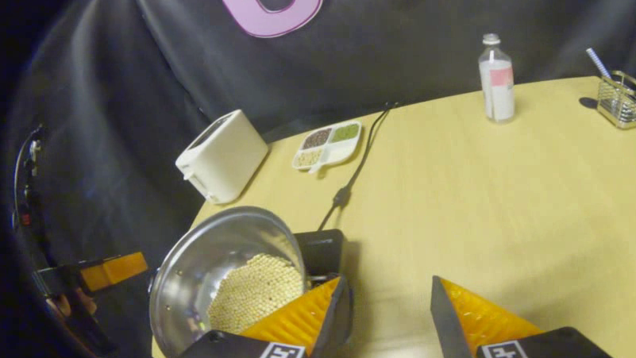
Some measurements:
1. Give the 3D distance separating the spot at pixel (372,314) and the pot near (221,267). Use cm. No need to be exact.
24
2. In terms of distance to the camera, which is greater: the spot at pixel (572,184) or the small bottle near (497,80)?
small bottle near (497,80)
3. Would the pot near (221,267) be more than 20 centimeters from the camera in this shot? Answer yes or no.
yes
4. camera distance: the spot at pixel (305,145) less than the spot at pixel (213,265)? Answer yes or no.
no
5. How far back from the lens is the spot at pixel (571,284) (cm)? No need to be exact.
15
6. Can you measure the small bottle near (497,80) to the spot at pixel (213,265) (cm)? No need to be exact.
60
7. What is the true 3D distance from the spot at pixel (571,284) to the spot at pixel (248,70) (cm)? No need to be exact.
84
